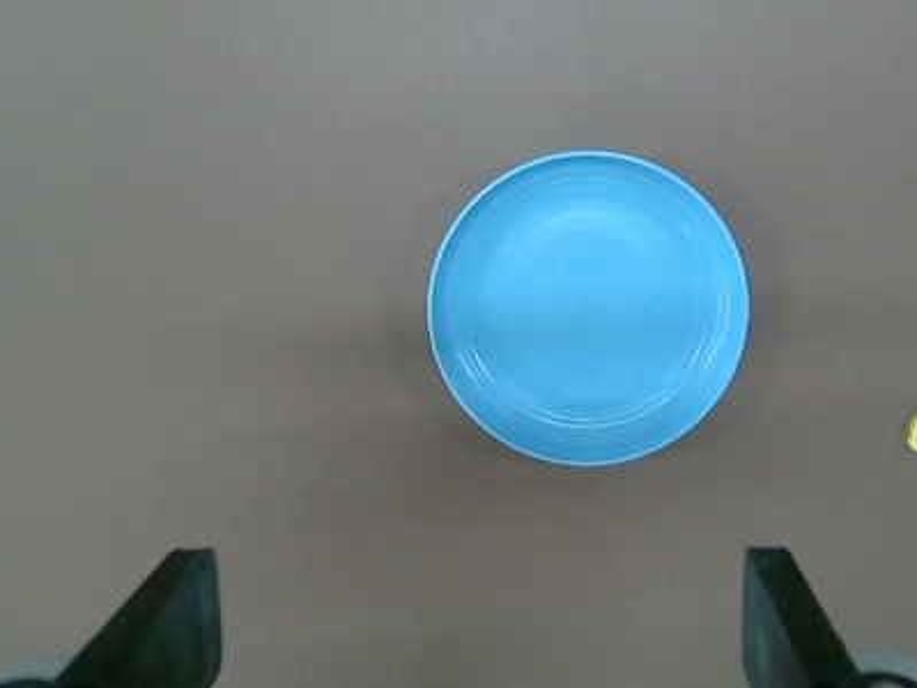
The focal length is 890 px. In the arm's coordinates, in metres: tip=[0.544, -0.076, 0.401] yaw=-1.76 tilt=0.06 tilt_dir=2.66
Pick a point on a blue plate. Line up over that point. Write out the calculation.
Blue plate: pixel (587, 302)
Going straight down, the gripper lands at: (535, 235)
Offset right in the picture ≈ 0.031 m
Offset up in the picture ≈ -0.044 m
Picture right, in the arm's axes = (cos(yaw), sin(yaw)) = (cos(-1.76), sin(-1.76)) = (-0.188, -0.982)
Picture up, in the arm's axes = (-sin(yaw), cos(yaw)) = (0.982, -0.188)
Move = offset right × picture right + offset up × picture up = 0.031 × (-0.188, -0.982) + (-0.044) × (0.982, -0.188) = (-0.049, -0.022) m
Target = tip + move = (0.544, -0.076) + (-0.049, -0.022) = (0.495, -0.098) m
Distance to move = √((-0.049)² + (-0.022)²) = 0.054 m
Lined up before moving (within 0.02 m)? 0.054 ≥ 0.02, so no
